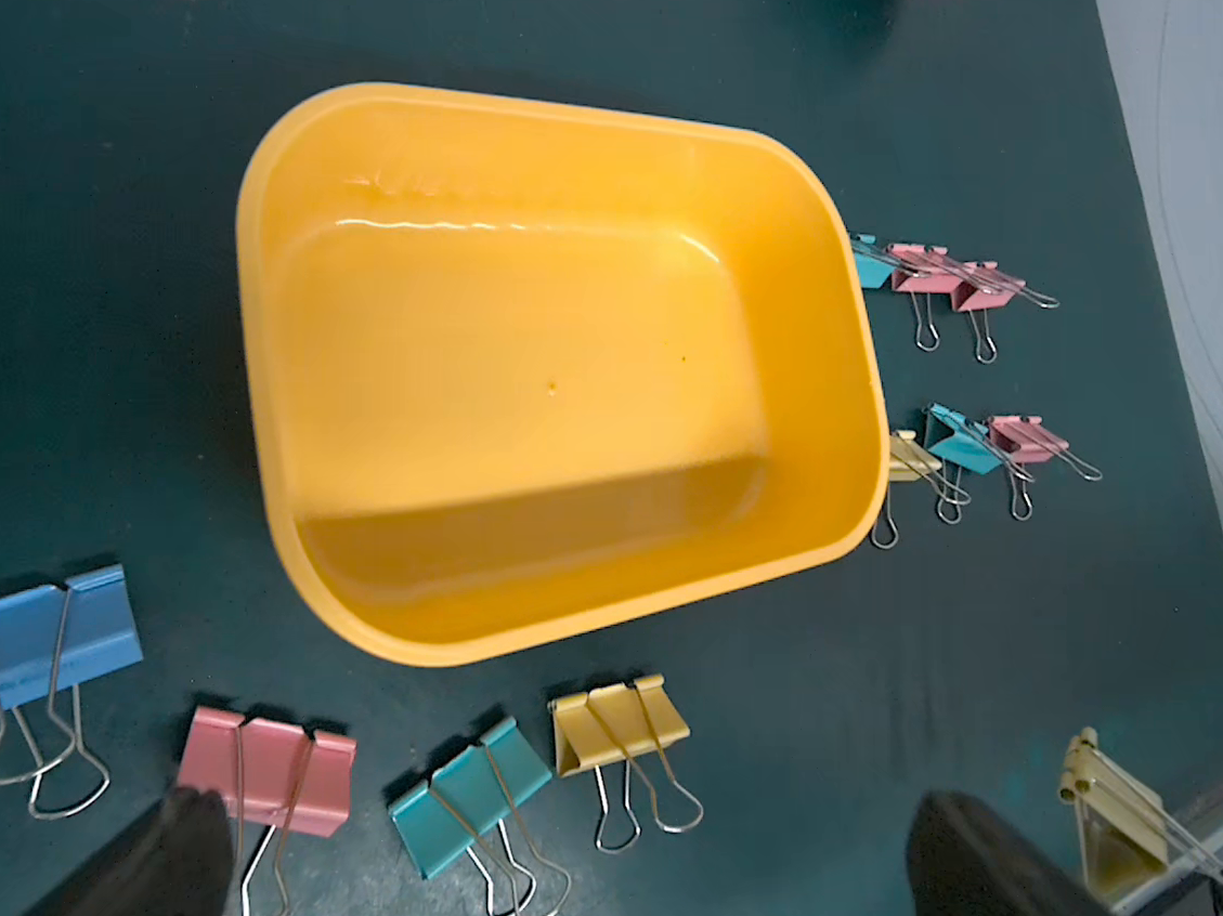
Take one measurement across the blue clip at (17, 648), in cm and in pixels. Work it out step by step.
True span ≈ 2.9 cm
Opposite edges: (1, 597), (34, 699)
Span in pixels = √((34 − 1)² + (699 − 597)²) = 107 px
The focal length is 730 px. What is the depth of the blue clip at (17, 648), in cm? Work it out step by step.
Depth = focal length × true span ÷ span in pixels = 730 × 2.9 ÷ 107 = 19.8 cm
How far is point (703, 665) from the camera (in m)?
0.317
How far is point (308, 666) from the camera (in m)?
0.243
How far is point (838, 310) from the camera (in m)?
0.308
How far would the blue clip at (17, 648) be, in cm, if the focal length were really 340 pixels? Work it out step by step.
Depth = focal length × true span ÷ span in pixels = 340 × 2.9 ÷ 107 = 9.2 cm
